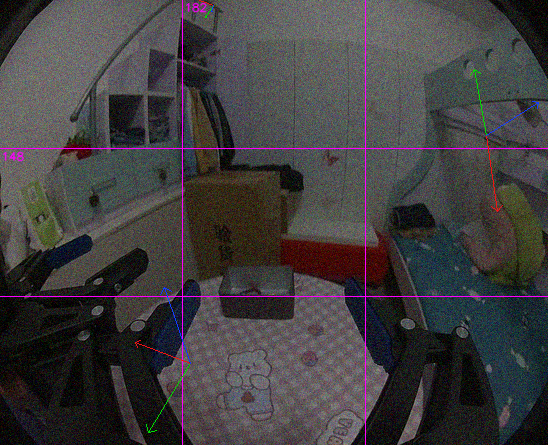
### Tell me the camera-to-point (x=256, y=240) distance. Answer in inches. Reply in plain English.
I'd estimate 42.4 in.

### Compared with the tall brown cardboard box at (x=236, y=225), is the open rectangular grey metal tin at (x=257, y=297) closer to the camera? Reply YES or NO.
YES

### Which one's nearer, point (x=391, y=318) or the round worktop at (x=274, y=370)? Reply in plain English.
Looks like point (x=391, y=318).

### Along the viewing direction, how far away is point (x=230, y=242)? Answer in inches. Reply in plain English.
44.3 in.

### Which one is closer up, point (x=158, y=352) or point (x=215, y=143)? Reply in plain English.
Closer: point (x=158, y=352)

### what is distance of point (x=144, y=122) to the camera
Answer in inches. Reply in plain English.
That's 33.1 in.

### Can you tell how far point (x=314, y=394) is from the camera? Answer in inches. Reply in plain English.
Around 9.6 in.

